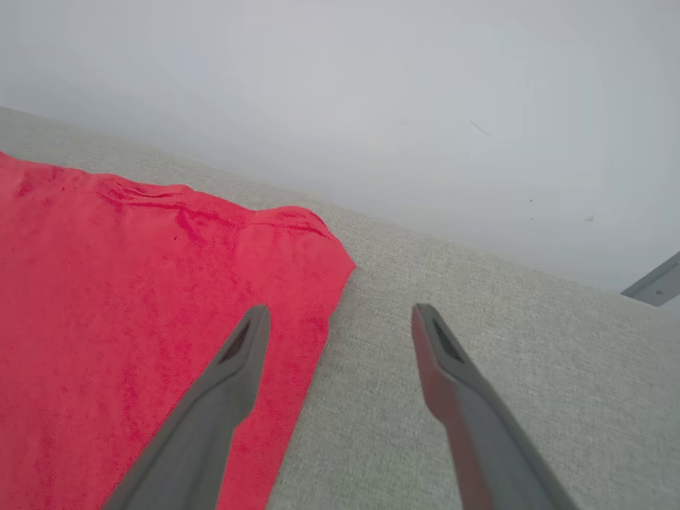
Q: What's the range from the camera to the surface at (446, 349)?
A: 8.9 centimetres
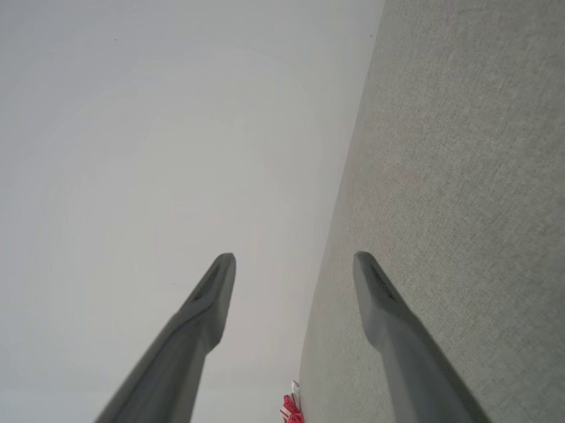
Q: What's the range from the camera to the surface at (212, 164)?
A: 59.6 centimetres
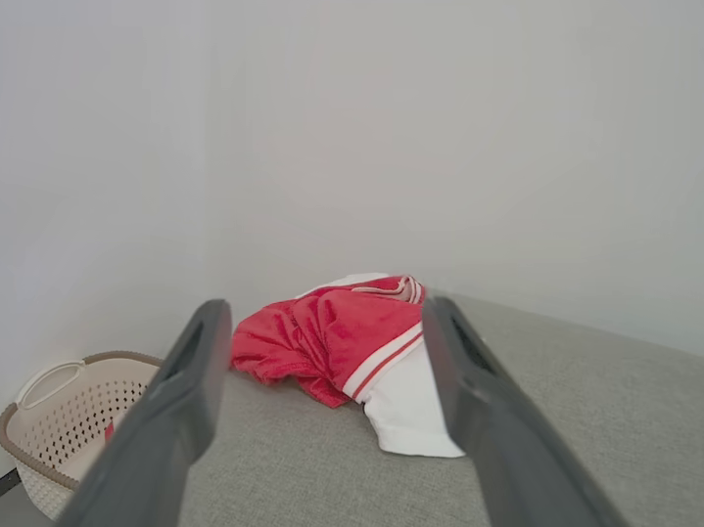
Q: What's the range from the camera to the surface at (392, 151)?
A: 73.3 centimetres
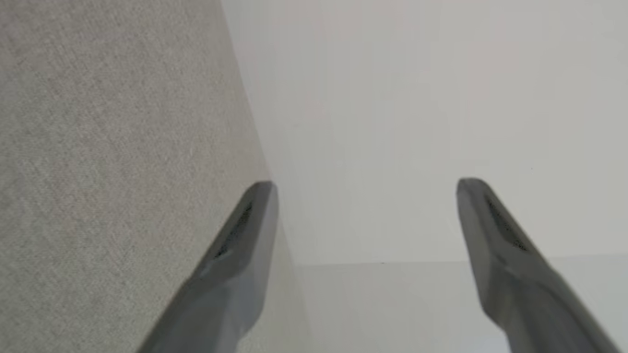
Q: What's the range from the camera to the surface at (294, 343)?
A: 53.2 centimetres
